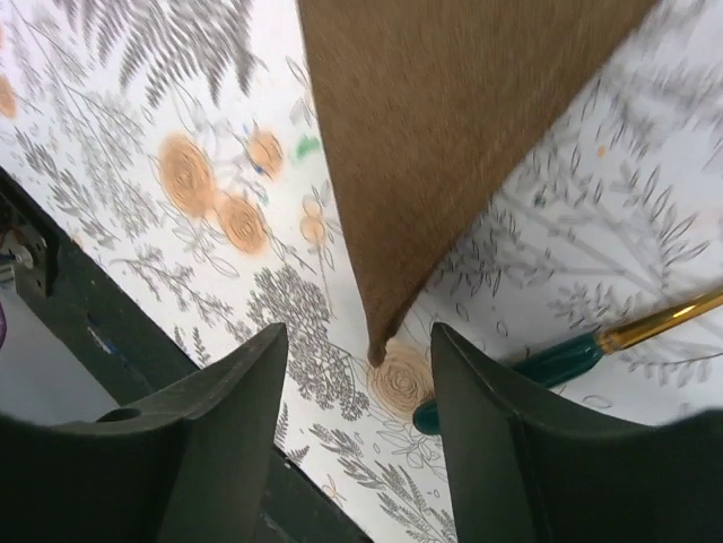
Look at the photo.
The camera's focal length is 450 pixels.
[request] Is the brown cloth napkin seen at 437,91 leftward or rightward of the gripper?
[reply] Right
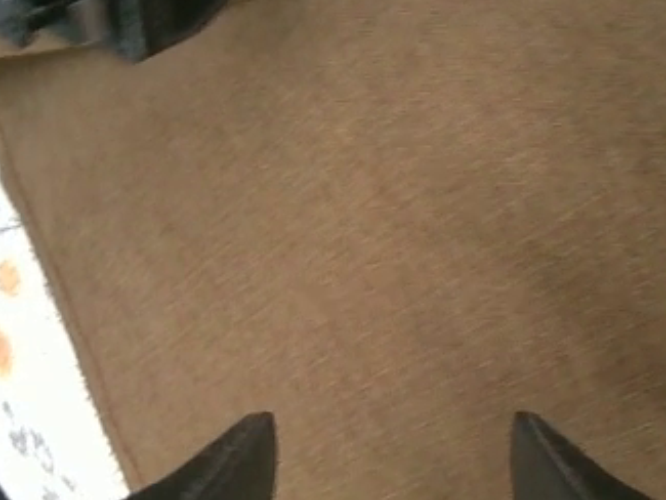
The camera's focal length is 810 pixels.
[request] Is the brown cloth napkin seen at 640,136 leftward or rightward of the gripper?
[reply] Right
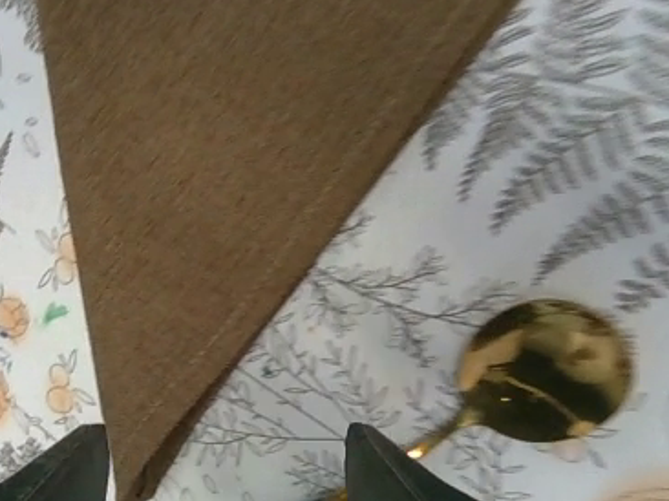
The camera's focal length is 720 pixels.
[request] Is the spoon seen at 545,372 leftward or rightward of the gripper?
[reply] Right
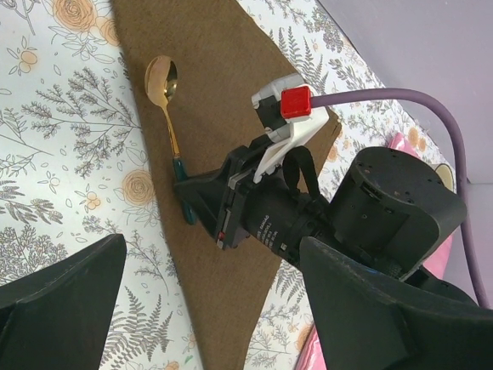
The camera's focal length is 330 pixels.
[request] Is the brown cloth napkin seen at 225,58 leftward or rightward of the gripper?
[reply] Right
